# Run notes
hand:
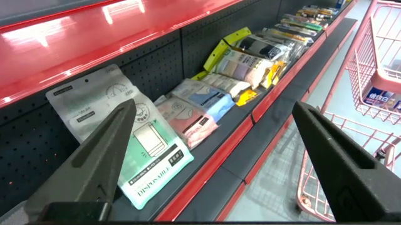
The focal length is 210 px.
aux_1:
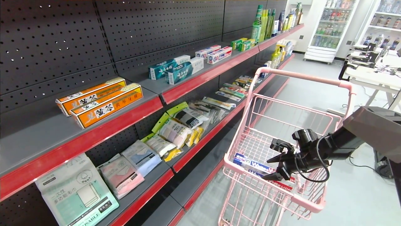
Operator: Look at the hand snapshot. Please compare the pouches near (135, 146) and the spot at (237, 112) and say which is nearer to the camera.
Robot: The pouches near (135, 146) is in front.
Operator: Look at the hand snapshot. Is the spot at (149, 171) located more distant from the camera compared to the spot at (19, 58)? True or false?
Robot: true
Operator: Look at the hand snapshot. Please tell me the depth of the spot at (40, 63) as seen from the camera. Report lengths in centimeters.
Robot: The depth is 12.9 centimeters.
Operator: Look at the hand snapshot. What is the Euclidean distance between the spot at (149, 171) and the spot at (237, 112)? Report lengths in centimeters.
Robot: Around 34.1 centimeters, point to point.
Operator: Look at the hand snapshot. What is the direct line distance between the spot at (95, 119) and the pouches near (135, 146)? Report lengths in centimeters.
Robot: 11.9 centimeters
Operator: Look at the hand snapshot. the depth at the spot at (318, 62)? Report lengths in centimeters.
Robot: Somewhere near 156.0 centimeters.
